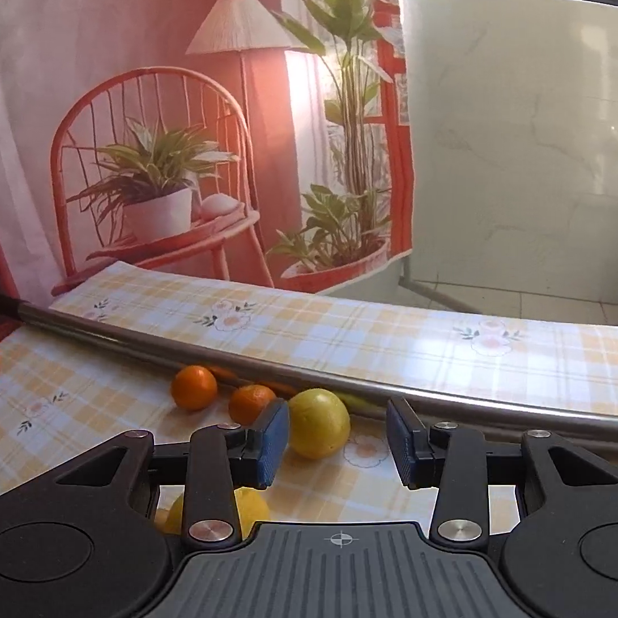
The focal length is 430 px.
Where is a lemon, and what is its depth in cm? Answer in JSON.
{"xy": [319, 416], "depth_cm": 26.3}
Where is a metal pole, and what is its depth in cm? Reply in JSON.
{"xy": [605, 434], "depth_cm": 23.5}
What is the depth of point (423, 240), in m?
1.344
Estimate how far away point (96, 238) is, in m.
0.684
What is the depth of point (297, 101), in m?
0.840
